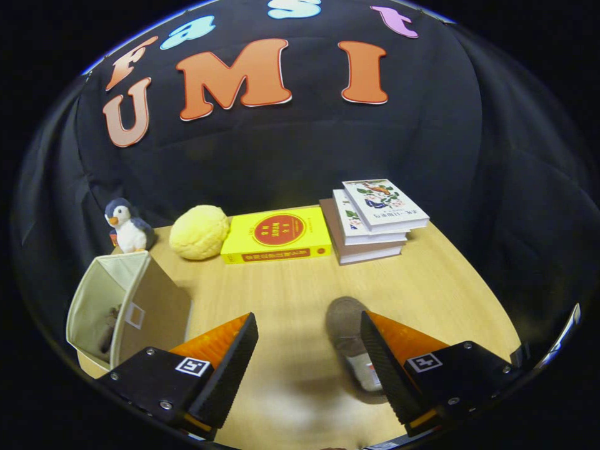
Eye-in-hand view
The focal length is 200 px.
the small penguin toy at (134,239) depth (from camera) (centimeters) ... 45
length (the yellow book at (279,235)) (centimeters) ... 25
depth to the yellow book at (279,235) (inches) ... 19
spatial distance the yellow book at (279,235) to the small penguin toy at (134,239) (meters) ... 0.46
